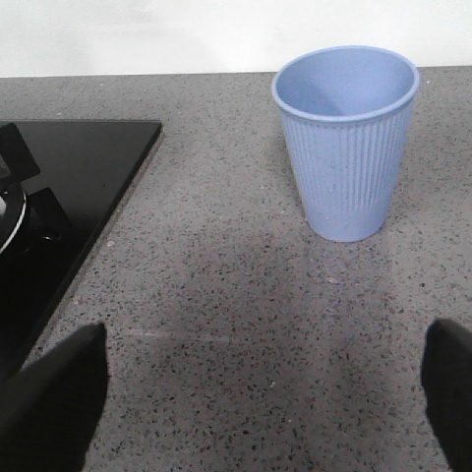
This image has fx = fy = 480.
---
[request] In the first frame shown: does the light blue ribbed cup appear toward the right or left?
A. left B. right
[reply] B. right
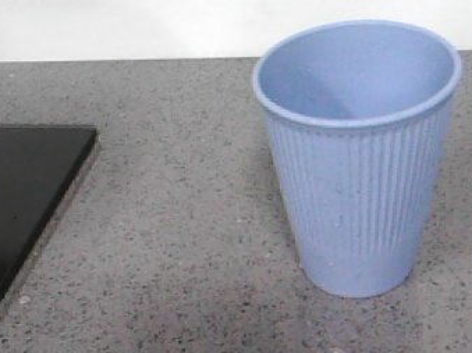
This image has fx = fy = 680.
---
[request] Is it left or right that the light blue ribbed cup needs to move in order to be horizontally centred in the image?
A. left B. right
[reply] A. left
